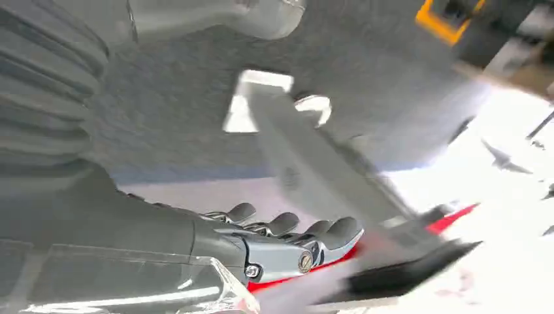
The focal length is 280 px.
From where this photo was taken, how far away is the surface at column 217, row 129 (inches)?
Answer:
55.1
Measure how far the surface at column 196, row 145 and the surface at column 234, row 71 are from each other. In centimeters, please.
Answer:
41.3
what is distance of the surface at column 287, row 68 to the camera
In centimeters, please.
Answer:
136.9
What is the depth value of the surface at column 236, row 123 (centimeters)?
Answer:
142.1
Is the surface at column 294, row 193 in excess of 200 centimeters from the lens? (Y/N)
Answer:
N
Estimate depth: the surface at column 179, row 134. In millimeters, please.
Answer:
1301
